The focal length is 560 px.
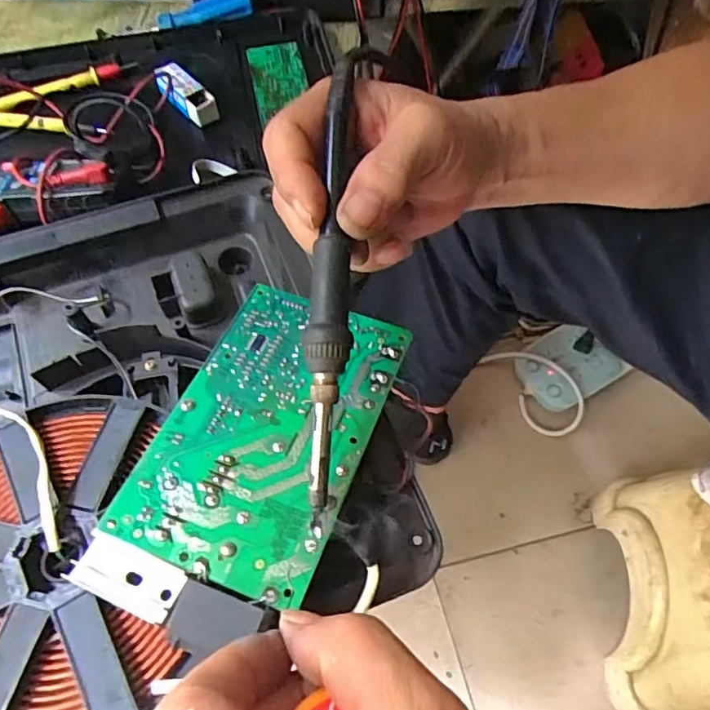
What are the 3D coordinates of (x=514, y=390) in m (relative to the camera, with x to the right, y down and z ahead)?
(0.245, 0.055, 0.866)

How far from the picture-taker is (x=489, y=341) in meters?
0.566

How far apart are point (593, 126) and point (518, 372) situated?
58.8 centimetres

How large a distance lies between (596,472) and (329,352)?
2.305ft

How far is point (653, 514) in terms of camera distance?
65.1cm

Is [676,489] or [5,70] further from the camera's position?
[676,489]

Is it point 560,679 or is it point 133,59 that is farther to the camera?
point 560,679

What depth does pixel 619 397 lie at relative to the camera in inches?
33.27

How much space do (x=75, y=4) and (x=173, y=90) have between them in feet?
0.732

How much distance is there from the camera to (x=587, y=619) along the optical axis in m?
0.711

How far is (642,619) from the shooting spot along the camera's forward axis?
0.621 m

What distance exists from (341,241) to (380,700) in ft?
0.555

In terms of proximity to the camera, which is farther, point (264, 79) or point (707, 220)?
point (264, 79)

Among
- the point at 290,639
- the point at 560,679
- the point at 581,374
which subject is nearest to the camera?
the point at 290,639

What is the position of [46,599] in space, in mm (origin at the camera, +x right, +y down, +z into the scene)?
(-132, 104, 238)

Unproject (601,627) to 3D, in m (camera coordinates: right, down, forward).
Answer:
(0.310, 0.343, 0.705)

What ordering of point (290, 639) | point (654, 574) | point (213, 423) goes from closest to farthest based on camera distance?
point (290, 639) < point (213, 423) < point (654, 574)

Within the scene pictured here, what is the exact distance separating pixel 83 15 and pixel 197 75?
0.642 ft

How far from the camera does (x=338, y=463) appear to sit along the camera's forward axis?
250mm

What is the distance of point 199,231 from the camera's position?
1.218 ft

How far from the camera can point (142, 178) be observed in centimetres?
44.1

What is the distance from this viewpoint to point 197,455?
0.815 ft

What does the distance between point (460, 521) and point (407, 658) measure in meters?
0.645
